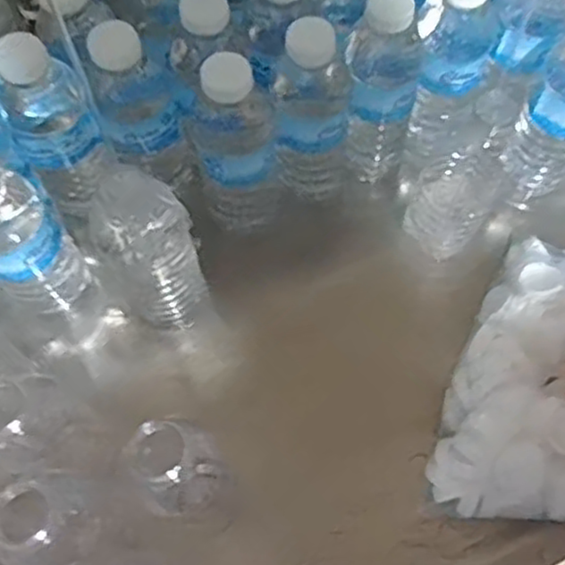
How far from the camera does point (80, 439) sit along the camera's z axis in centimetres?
52.3

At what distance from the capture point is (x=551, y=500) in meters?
0.463

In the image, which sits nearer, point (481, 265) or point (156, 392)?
point (156, 392)

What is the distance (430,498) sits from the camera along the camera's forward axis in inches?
19.42

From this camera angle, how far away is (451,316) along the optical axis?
63.5 centimetres

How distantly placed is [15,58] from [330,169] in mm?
247

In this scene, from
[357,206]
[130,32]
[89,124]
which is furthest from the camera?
[357,206]

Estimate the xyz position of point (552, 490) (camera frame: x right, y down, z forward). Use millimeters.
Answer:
(179, 138, 460)

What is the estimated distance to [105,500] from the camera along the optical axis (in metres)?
0.485

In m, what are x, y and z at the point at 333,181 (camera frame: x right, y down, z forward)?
(0.043, -0.083, 0.588)

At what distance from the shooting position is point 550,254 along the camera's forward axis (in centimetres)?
54.5

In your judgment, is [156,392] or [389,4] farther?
[156,392]

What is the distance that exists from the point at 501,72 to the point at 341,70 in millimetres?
141

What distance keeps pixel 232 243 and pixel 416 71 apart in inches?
8.01

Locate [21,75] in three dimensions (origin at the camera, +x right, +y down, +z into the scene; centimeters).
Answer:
(-16.4, -13.0, 46.5)

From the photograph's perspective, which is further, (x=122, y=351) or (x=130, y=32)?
(x=122, y=351)

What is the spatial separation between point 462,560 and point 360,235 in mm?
283

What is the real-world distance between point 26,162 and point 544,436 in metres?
0.402

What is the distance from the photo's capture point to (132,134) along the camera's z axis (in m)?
0.511

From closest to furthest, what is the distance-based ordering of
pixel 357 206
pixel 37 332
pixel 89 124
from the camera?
pixel 89 124 → pixel 37 332 → pixel 357 206

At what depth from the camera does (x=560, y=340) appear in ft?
1.643

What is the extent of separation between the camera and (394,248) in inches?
24.87

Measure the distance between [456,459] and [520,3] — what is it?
332mm
